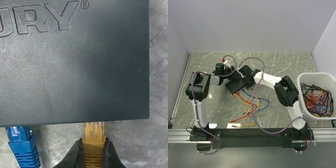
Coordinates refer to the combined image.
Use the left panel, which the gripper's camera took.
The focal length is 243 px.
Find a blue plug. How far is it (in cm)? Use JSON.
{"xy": [23, 145], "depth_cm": 14.1}
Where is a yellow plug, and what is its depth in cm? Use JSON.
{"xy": [94, 148], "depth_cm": 13.0}
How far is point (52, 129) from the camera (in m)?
0.152
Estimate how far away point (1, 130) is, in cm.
15.4
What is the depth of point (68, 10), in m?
0.104
